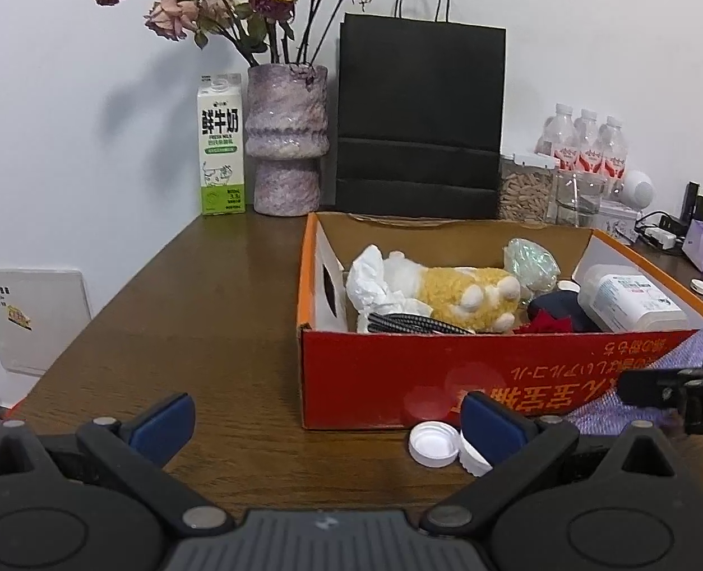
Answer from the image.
What's the z-distance of the milk carton at [219, 147] from the camera?

Maybe 61.8 centimetres.

dist the red cardboard box at [444, 371] to the milk carton at [219, 147]?

Around 54.6 centimetres, point to point.

By what amount is the green pouch at [533, 262] deeper than the yellow plush toy at [466, 295]?

The green pouch at [533, 262] is 8.2 centimetres farther back.

In this image, which is closer: the white bottle at [629, 298] or the purple cloth at [610, 414]?

The purple cloth.

Depth reading at the red cardboard box at [444, 371]?

Roughly 21.8 centimetres from the viewpoint.

